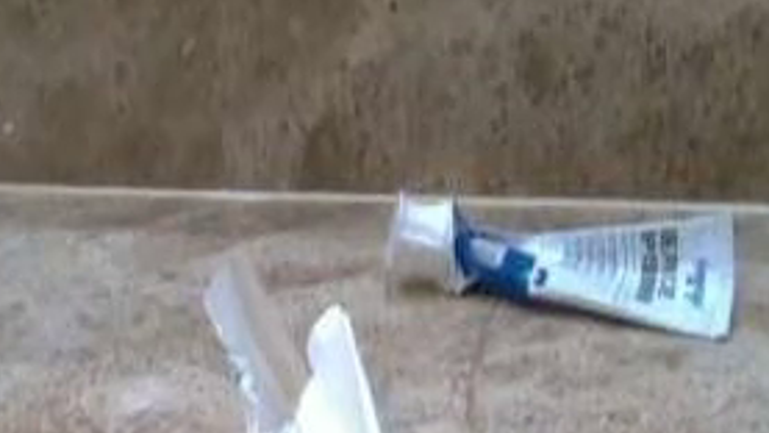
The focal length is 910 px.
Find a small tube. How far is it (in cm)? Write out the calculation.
Pixel: (664, 276)
Opposite edges: (386, 256), (730, 277)
Apparent span = sqrt((730 - 386)^2 + (277 - 256)^2) = 345 px
Physical span ≈ 14.7 cm
Distance from the camera = focal length * physical span / apparent span = 910 * 14.7 / 345 = 38.8 cm
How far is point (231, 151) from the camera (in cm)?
55.2
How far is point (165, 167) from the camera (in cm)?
57.2
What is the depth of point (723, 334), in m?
0.355
